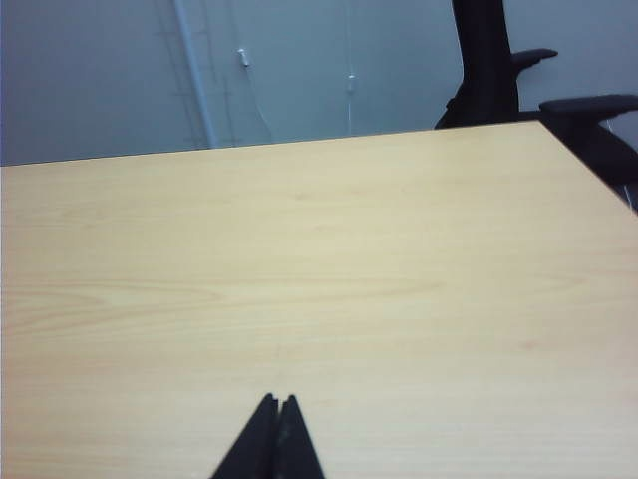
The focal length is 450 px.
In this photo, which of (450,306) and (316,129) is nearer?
(450,306)

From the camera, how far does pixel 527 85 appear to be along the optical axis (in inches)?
72.18

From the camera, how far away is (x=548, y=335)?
0.334m

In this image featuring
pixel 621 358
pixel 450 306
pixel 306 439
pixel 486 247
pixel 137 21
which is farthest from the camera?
pixel 137 21

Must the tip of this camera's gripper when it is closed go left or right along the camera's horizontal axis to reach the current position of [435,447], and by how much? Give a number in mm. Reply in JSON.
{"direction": "right", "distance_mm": 74}

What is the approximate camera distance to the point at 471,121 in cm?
137.8

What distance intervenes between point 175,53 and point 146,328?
1769 millimetres

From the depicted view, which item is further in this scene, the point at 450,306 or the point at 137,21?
the point at 137,21

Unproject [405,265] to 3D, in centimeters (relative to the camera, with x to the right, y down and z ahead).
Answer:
(7.6, 2.6, 42.5)

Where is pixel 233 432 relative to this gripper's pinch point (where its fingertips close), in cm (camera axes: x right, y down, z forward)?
(-5.0, 8.8, 19.8)

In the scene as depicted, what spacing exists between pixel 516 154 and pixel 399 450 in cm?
46.5

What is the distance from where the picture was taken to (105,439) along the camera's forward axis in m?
0.300

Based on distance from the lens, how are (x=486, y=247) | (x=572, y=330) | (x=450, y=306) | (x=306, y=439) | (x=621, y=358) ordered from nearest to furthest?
(x=306, y=439)
(x=621, y=358)
(x=572, y=330)
(x=450, y=306)
(x=486, y=247)

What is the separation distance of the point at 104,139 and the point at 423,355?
2141 mm

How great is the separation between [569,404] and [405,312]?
130 millimetres

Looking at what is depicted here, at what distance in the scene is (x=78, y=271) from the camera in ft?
1.565

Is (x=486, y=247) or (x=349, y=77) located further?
(x=349, y=77)

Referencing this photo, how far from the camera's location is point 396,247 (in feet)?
1.483

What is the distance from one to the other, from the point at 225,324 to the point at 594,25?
1920 millimetres

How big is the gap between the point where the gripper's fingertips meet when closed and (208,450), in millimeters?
222

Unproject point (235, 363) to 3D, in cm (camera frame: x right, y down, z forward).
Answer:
(-6.7, 9.5, 34.4)

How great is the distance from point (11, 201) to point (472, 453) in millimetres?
687

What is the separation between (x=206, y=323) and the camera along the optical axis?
0.386m

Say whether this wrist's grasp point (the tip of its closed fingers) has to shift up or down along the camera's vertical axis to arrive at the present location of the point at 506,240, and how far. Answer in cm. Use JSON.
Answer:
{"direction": "up", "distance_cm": 3.4}

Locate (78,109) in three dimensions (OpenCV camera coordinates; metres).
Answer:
(-1.091, -0.570, 2.017)

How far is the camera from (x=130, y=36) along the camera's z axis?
1843 millimetres

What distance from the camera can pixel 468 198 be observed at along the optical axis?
0.522 m
